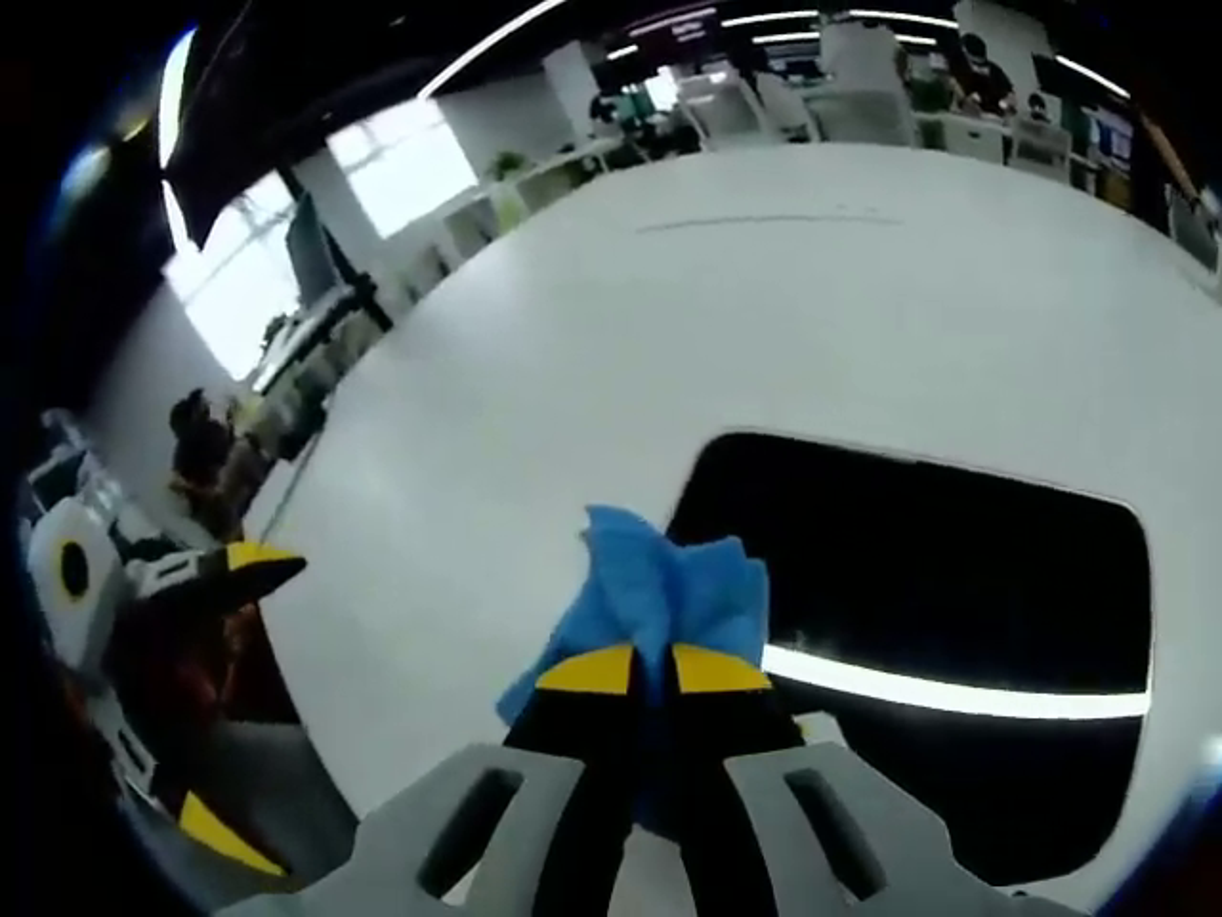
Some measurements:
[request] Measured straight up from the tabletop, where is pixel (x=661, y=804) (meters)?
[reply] 0.027 m
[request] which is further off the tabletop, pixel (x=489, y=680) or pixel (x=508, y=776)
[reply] pixel (x=508, y=776)
